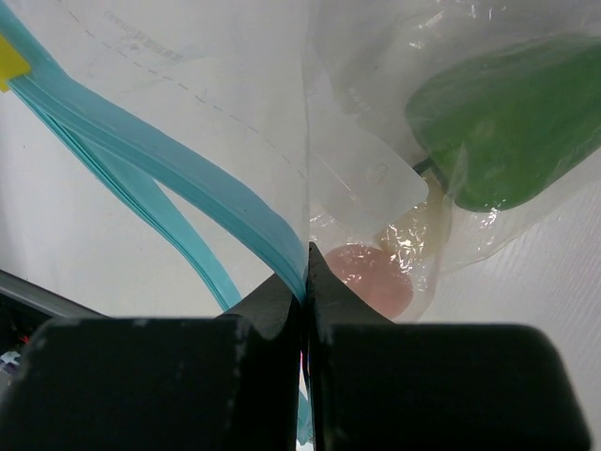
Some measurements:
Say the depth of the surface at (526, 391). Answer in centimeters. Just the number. 3.3
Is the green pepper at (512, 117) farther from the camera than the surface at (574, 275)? No
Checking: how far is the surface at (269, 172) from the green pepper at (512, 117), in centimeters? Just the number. 16.9
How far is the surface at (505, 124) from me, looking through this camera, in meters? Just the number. 0.194
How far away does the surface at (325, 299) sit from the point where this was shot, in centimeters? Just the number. 8.8
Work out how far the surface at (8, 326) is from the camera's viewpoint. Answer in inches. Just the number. 17.3
